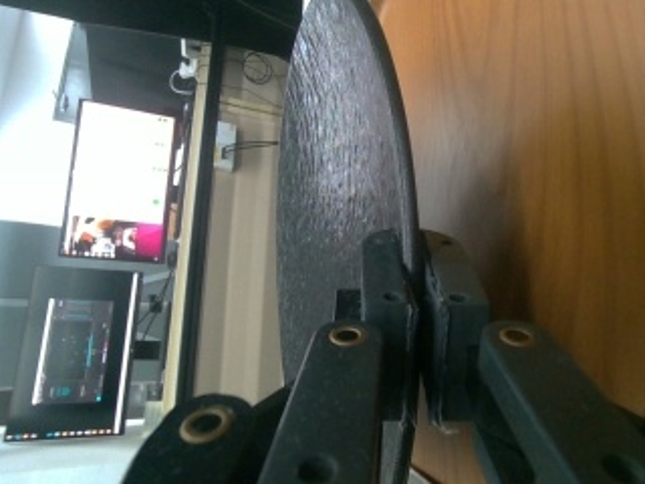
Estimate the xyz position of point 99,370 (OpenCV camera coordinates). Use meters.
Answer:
(-0.811, 0.469, 1.681)

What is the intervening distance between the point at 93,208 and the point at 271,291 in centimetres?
76.5

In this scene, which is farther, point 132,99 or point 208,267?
point 132,99

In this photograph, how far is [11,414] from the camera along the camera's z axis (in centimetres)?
157.0

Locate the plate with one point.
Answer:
[339,202]

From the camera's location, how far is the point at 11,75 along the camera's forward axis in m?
3.614

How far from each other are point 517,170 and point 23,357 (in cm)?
187.7

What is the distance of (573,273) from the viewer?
0.134m

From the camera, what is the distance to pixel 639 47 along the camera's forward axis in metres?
0.118

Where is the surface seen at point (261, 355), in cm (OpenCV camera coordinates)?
(-20.3, 38.3, 150.0)

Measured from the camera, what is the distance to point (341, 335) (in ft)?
0.243

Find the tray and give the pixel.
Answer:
[343, 168]

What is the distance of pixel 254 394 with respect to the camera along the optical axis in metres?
1.466

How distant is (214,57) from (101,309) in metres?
1.027

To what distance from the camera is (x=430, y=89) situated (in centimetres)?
23.7

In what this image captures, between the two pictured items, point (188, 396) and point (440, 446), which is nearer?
point (440, 446)

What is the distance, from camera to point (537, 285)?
0.149 meters

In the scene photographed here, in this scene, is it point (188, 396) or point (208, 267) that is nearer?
point (188, 396)

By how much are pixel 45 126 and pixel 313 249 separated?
162.83 inches
